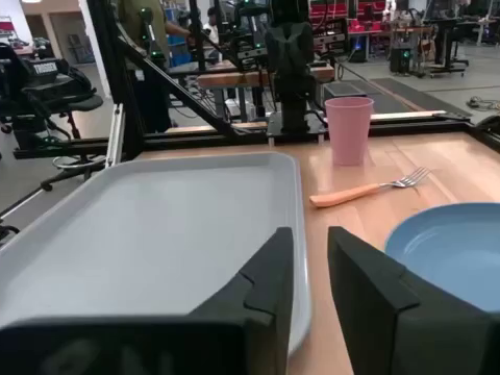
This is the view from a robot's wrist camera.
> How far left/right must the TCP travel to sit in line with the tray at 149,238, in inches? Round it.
7 inches left
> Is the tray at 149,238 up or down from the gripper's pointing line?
down
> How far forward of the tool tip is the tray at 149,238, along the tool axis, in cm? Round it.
28 centimeters
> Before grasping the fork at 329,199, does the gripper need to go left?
no
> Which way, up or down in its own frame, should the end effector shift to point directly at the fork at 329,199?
down
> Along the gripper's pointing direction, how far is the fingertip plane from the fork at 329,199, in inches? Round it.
13 inches
